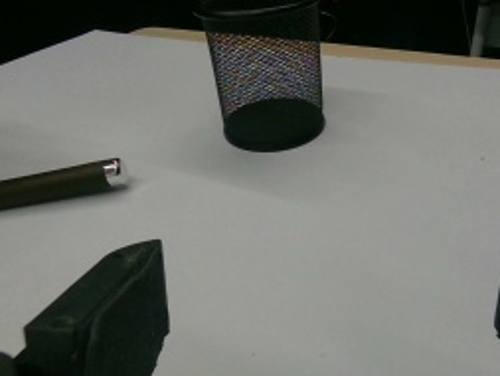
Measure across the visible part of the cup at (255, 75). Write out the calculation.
Physical span: about 7.7 cm
Edges: (214, 77), (321, 73)
Span in the image = sqrt((321 - 214)^2 + (77 - 73)^2) = 107 px
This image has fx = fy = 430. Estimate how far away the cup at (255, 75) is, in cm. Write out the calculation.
Distance = focal length * physical span / span in the image = 430 * 7.7 / 107 = 30.9 cm
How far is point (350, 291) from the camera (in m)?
0.216
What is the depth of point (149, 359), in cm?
8.7
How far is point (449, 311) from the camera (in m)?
0.202
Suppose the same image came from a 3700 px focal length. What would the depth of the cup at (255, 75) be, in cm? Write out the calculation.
Distance = focal length * physical span / span in the image = 3700 * 7.7 / 107 = 266.3 cm
